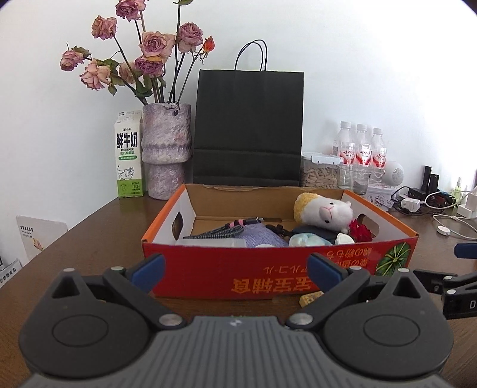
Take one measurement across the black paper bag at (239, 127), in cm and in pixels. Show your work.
Real span ≈ 25.3 cm
Opposite edges: (193, 126), (302, 129)
Span in the image = √((302 - 193)² + (129 - 126)²) = 109 px
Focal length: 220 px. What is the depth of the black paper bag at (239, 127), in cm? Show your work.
Distance from the camera = focal length × real span / span in the image = 220 × 25.3 / 109 = 51.1 cm
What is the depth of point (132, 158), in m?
0.534
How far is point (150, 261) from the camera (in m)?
0.116
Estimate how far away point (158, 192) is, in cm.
54.4
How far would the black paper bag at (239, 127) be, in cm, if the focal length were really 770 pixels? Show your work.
Distance from the camera = focal length × real span / span in the image = 770 × 25.3 / 109 = 178.7 cm
